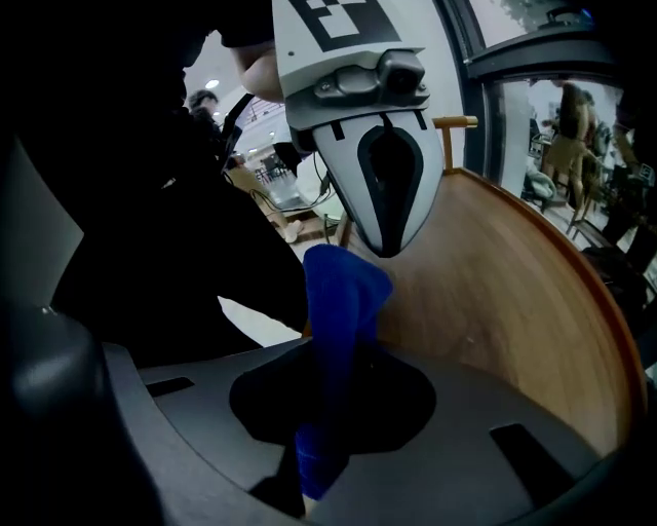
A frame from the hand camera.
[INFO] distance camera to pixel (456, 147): 0.520 metres
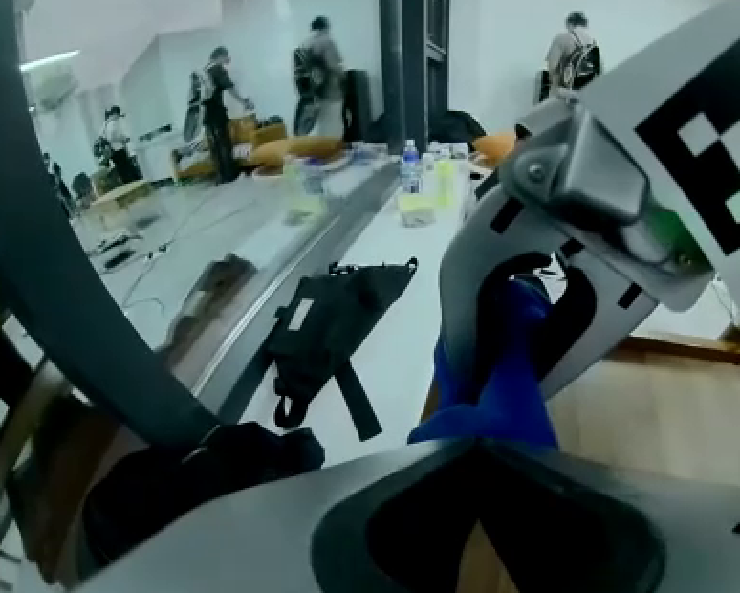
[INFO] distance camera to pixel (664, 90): 0.036 metres
